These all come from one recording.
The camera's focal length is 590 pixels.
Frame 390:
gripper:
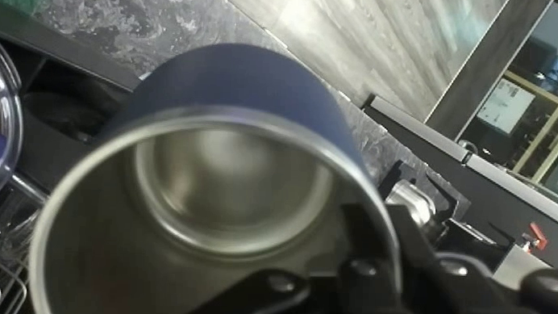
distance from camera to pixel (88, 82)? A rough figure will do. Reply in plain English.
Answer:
I'd estimate 1 foot.
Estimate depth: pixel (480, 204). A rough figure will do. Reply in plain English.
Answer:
Estimated at 11 feet.
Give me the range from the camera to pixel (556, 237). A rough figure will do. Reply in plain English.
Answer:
Depth: 11 feet.
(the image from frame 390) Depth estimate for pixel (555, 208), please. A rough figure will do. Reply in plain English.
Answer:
About 11 feet.
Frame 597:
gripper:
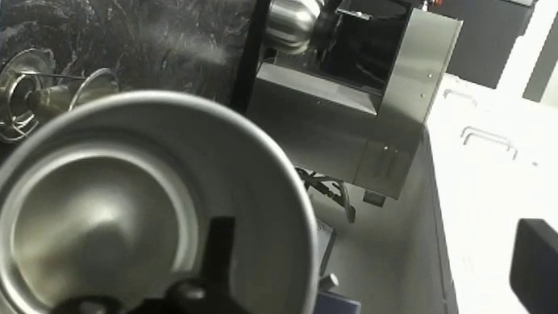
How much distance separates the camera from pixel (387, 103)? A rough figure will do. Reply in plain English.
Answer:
5 feet from the camera.
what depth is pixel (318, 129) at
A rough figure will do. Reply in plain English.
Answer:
5 feet or so.
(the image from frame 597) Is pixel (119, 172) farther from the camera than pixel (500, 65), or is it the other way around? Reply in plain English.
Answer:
It would be pixel (500, 65).
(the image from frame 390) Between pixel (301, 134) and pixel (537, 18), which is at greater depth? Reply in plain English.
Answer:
Looks like pixel (537, 18).
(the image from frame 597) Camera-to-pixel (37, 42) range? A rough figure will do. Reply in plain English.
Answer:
2 feet from the camera.
